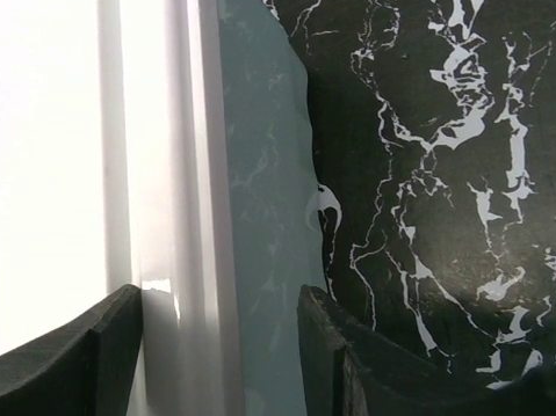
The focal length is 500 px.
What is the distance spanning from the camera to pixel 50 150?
0.544 feet

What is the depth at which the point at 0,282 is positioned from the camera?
17.0 cm

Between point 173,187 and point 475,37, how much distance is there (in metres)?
0.19

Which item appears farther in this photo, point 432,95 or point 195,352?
point 432,95

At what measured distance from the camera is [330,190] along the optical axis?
0.28 meters

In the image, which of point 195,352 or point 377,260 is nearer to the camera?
point 195,352

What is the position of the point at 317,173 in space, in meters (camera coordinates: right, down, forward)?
(0.022, -0.019, 0.287)

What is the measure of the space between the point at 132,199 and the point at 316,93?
176 mm

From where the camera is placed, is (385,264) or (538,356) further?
(385,264)

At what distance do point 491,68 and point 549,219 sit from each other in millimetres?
77

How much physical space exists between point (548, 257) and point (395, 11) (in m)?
0.15

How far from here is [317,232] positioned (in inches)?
10.17

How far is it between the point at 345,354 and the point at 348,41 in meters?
0.23

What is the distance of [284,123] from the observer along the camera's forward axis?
8.91 inches

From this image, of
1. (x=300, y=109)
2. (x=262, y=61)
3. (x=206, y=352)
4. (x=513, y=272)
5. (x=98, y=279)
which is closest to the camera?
(x=206, y=352)

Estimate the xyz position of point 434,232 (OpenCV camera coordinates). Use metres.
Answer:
(0.077, 0.012, 0.254)

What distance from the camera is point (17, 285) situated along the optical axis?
165 mm

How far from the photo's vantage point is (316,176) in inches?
11.00

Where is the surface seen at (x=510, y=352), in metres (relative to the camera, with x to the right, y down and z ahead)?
(0.105, 0.066, 0.231)

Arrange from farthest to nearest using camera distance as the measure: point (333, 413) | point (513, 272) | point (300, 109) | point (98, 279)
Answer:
point (300, 109), point (513, 272), point (98, 279), point (333, 413)

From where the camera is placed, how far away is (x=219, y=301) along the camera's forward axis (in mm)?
130

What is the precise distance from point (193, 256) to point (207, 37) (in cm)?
6.4

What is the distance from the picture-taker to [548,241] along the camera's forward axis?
0.758 ft
